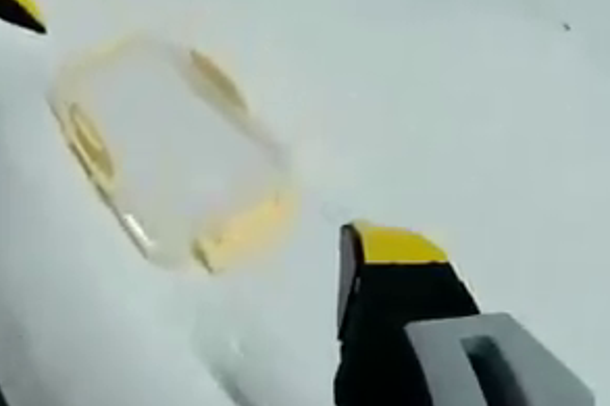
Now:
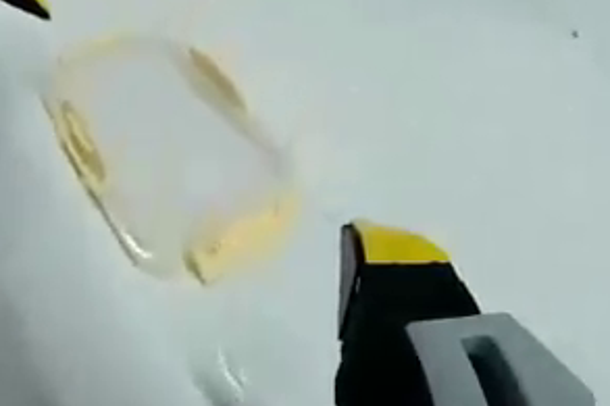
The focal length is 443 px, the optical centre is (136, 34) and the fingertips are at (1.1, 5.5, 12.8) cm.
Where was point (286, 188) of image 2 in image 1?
[286, 181]
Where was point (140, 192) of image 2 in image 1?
[147, 188]
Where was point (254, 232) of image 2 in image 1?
[255, 224]
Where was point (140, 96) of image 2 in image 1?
[144, 99]
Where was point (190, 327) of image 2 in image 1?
[200, 315]
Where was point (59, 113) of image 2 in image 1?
[67, 115]
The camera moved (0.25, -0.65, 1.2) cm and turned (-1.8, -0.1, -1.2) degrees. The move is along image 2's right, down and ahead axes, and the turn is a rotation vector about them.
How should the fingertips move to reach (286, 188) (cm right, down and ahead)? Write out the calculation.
Same point in image 1: (286, 181)
Lens distortion: noticeable, but triangulation still works here
Corrected for the turn = (286, 181) rotated by (1.8, 0.1, 1.2) degrees = (282, 169)
Shift in y = 169 - 188 = -19 px
Pixels from centre = 169 - 34 = 135 px
Depth = (focal length · move down - pixels from centre · move ahead) / shift = (443 · (-0.65) - 135 · 1.2) / (-19) = (-287.95 - 162) / (-19) = -449.95 / (-19) = 23.7 cm
Right of the camera ≈ 8.8 cm
Down from the camera ≈ 9.0 cm
From the fingertips = (right, down, depth) - fingertips = (8.8, 9.0, 23.7) - (1.1, 5.5, 12.8) = (7.7, 3.5, 10.9) cm
If I closed now, would that point be between the fingertips? no
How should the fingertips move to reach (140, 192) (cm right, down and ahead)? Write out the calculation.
Same point in image 1: (147, 188)
Lens distortion: small
Corrected for the turn = (147, 188) rotated by (1.8, 0.1, 1.2) degrees = (145, 173)
Shift in y = 173 - 192 = -19 px
Pixels from centre = 173 - 34 = 139 px
Depth = (focal length · move down - pixels from centre · move ahead) / shift = (443 · (-0.65) - 139 · 1.2) / (-19) = (-287.95 - 166.8) / (-19) = -454.75 / (-19) = 23.9 cm
Right of the camera ≈ 0.3 cm
Down from the camera ≈ 8.9 cm
From the fingertips = (right, down, depth) - fingertips = (0.3, 8.9, 23.9) - (1.1, 5.5, 12.8) = (-0.8, 3.4, 11.1) cm
If I closed now, would that point be between the fingertips? no
